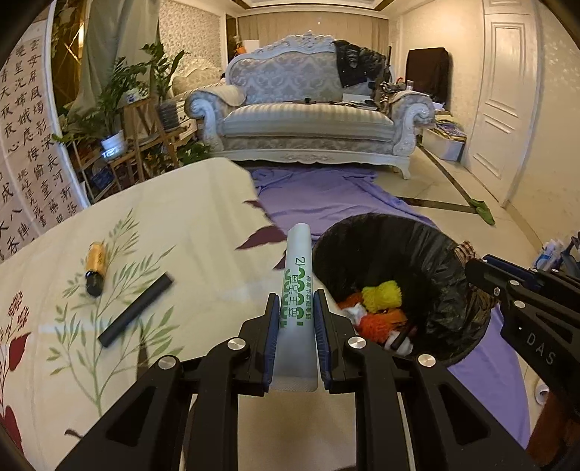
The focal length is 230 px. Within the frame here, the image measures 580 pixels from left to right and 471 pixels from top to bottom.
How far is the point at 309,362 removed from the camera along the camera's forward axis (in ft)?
0.325

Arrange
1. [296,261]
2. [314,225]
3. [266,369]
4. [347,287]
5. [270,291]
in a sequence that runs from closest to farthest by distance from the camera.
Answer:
[266,369] → [296,261] → [270,291] → [347,287] → [314,225]

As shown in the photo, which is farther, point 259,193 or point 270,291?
point 259,193

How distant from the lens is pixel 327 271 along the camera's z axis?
1.132ft

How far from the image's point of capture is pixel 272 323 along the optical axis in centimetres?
9.7

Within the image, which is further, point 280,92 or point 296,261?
point 280,92

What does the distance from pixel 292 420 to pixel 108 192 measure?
1.778 meters

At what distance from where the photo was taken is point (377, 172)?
1.685m

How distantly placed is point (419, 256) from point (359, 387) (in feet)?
1.148

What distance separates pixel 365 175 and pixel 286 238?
61.68 inches

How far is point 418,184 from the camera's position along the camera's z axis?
1.598 meters

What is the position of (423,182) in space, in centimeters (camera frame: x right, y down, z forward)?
(109.6, -44.4, 162.8)

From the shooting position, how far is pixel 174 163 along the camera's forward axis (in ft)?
4.387

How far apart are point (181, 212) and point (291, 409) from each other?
25.4 centimetres

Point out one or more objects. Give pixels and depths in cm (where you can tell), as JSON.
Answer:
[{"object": "black-lined trash bin", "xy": [457, 261]}, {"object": "black stick", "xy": [136, 310], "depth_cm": 15.8}, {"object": "pale sofa", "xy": [311, 115], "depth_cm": 143.7}, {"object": "small gold bottle", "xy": [95, 269]}, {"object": "white door", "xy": [506, 104]}, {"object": "stand", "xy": [138, 155], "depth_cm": 108.2}]

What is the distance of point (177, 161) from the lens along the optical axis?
1358mm

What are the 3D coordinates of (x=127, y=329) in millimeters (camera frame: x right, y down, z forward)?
(-142, 80, 150)

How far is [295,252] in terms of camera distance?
0.133 m
